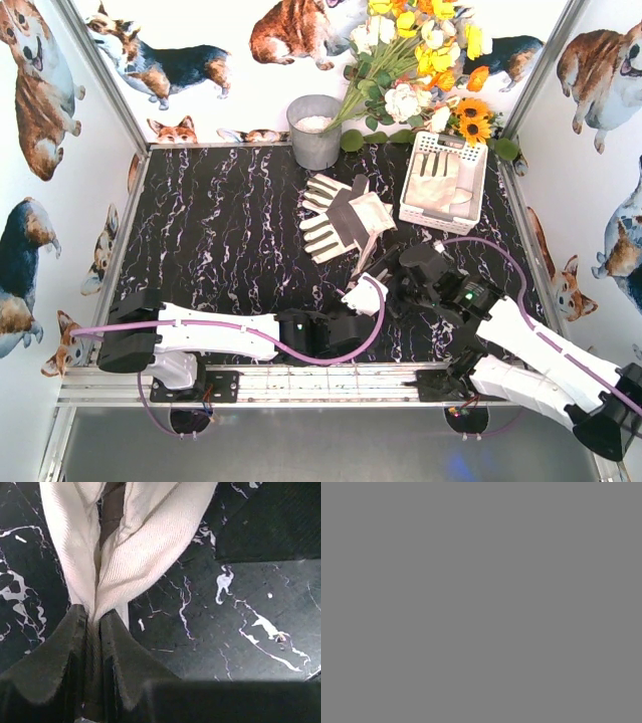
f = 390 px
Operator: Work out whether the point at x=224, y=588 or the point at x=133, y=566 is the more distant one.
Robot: the point at x=224, y=588
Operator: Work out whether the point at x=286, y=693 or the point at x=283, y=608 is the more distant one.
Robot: the point at x=283, y=608
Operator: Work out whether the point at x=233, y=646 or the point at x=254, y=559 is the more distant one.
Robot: the point at x=233, y=646
